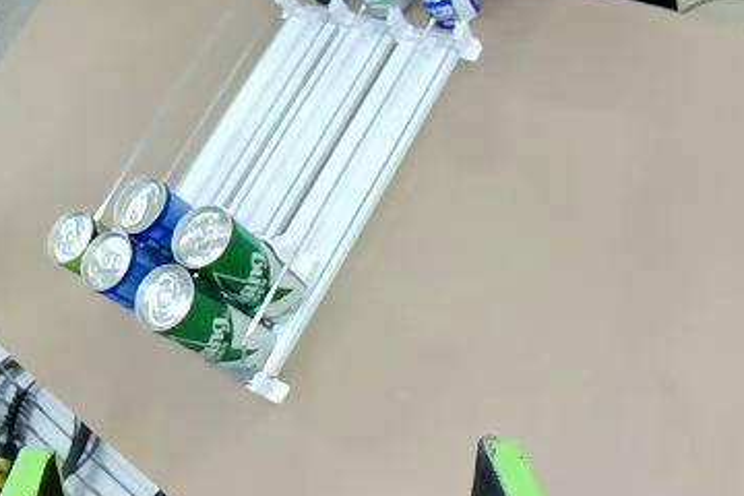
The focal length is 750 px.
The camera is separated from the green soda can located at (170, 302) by 543 mm.
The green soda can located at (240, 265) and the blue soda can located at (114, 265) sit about 103 mm from each other.
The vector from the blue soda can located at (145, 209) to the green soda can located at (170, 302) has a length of 91 mm.
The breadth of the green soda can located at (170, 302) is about 44 mm.
